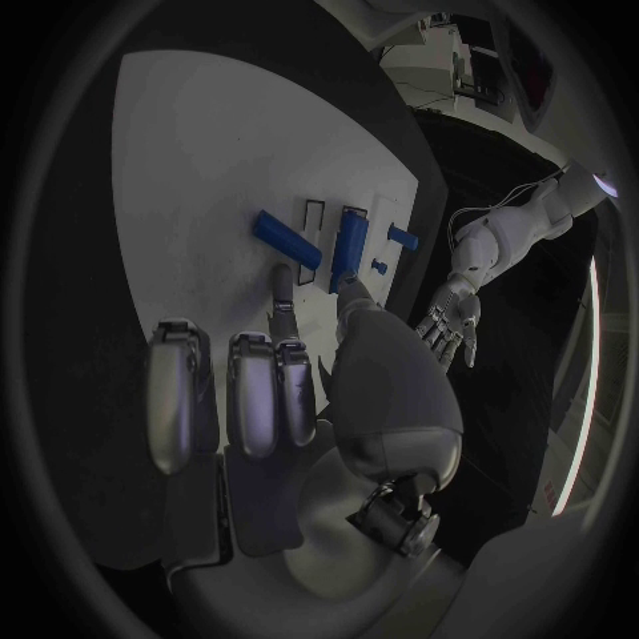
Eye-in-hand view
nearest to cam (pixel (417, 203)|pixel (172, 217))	Pixel (172, 217)
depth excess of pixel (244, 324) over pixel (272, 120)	5.4 centimeters
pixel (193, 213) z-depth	8.3 centimeters
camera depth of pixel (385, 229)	24.3 centimeters
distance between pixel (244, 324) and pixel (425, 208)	45.8 centimeters
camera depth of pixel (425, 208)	36.4 centimeters
